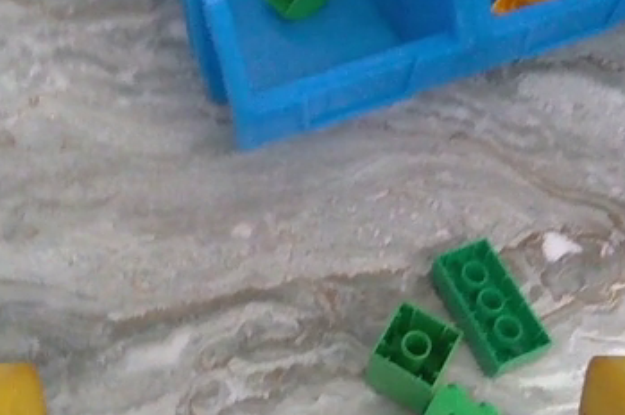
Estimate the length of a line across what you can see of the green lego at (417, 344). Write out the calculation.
True size ≈ 4.4 cm
Edges: (392, 397), (432, 315)
Apparent size = √((432 − 392)² + (397 − 315)²) = 91 px
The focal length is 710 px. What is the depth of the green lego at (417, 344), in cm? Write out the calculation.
Depth = focal length × true size ÷ apparent size = 710 × 4.4 ÷ 91 = 34.3 cm
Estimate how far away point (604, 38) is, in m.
0.498
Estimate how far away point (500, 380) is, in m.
0.351
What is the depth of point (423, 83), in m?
0.431
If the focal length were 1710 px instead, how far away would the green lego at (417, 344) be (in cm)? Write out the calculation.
Depth = focal length × true size ÷ apparent size = 1710 × 4.4 ÷ 91 = 82.7 cm
